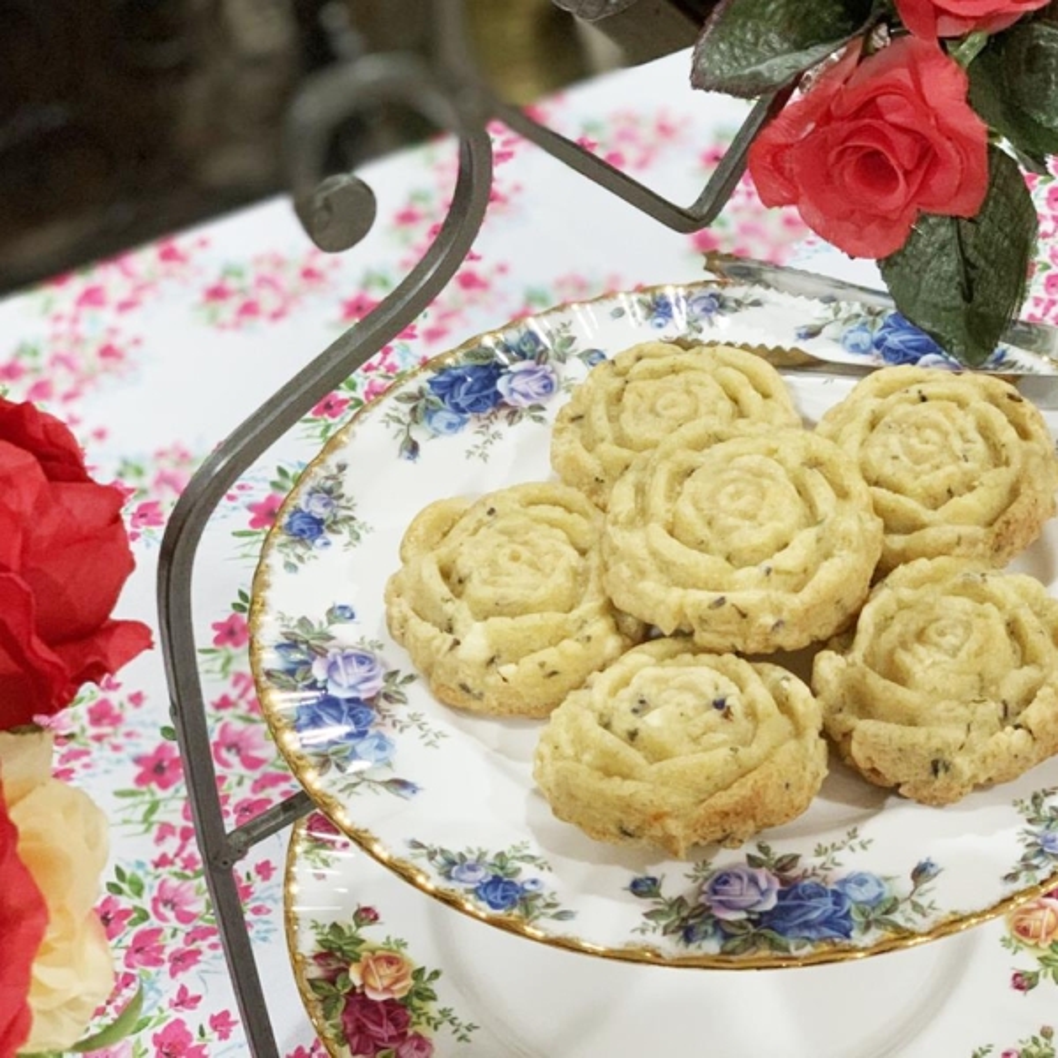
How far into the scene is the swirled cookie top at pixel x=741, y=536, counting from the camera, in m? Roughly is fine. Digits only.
0.61
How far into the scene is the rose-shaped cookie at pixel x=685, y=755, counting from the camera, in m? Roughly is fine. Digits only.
0.58
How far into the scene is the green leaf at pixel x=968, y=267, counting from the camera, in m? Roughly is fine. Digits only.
0.60
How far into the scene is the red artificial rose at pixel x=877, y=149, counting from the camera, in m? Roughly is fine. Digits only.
0.56
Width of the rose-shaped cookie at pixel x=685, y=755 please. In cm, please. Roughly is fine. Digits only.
7
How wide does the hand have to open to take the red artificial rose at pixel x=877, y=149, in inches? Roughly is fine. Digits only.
2
